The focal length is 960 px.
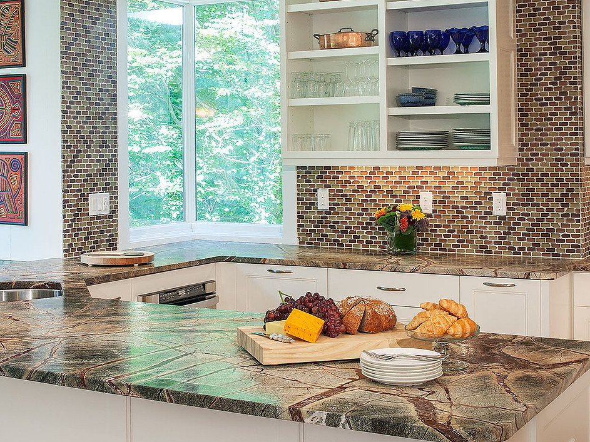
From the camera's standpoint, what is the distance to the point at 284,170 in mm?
5959

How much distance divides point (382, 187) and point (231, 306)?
3.70ft

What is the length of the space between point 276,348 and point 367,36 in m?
3.12

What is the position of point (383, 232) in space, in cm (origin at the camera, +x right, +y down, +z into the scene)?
(51, 7, 565)

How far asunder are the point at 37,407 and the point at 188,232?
3506mm

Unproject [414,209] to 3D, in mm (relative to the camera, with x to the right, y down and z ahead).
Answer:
(656, -63, 5325)

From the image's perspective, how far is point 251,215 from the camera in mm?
6177

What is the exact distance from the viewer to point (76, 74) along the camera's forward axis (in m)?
5.13

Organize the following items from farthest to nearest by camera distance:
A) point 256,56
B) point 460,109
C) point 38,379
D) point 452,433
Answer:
point 256,56
point 460,109
point 38,379
point 452,433

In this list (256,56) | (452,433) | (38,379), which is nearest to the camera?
(452,433)

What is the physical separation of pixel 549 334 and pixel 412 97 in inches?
57.0

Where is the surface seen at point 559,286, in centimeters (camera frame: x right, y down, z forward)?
(128, 31, 472)

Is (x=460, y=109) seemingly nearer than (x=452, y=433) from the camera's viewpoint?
No

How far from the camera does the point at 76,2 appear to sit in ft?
16.8

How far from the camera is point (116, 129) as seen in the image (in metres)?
5.47

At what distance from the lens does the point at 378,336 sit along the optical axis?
8.96ft

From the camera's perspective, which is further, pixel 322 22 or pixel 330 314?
pixel 322 22

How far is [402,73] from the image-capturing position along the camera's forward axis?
17.6 feet

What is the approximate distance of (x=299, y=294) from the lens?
5.19 meters

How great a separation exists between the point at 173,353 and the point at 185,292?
7.72 ft

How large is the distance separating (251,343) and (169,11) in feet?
12.8

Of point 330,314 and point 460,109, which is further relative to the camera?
point 460,109

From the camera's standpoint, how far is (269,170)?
6.08 m
